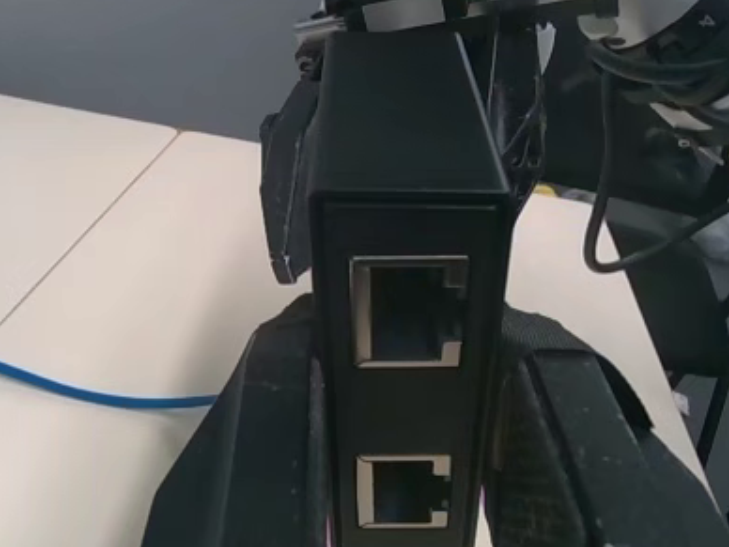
> Depth reading at the box at <412, 237> (centimeters)?
About 7.5 cm.
> Depth to the spot at <310, 324>, please. Use centimeters.
About 8.8 cm.
> what's the real distance the box at <412, 237> to the spot at <363, 521>
Use centimeters.
About 3.9 cm.
> Is the spot at <130, 382> or is the spot at <645, 358> the farther one from the camera?
The spot at <645, 358>.
> What's the depth of the spot at <399, 222> in this frame (centimeters)?
About 7.4 cm.
> Now determine: the spot at <36, 359> or the spot at <363, 521>, which is farther from the camera?
The spot at <36, 359>.
